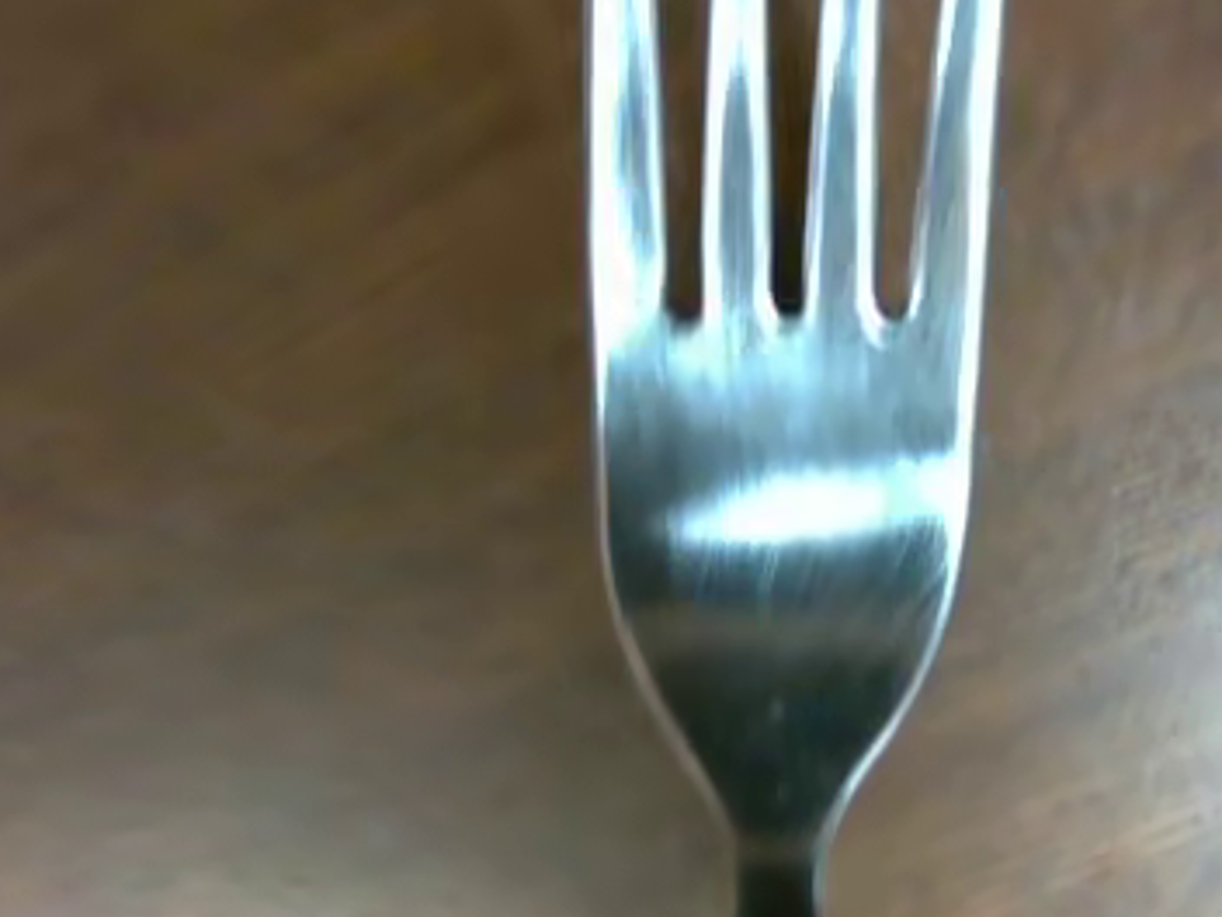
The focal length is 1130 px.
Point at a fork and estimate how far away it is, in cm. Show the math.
Location: (782, 415)
Endpoints: (612, 590), (952, 590)
Size in pixels = 952 - 612 = 340 px
Physical size ≈ 2.7 cm
Distance from the camera = focal length · physical size / size in pixels = 1130 · 2.7 / 340 = 9.0 cm
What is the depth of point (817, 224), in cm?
8.1
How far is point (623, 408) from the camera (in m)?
0.08
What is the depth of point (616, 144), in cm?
8.0
